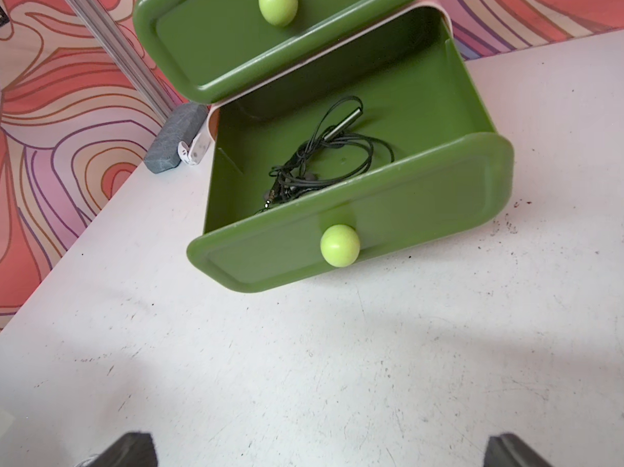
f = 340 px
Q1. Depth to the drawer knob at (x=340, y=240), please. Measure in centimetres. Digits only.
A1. 20.8

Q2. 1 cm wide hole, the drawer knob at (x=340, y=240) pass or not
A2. no

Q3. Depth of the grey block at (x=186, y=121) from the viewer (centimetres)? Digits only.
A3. 66.9

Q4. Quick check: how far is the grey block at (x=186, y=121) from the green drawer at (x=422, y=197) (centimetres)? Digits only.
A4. 61.3

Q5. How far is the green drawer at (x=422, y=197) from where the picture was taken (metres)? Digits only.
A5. 0.195

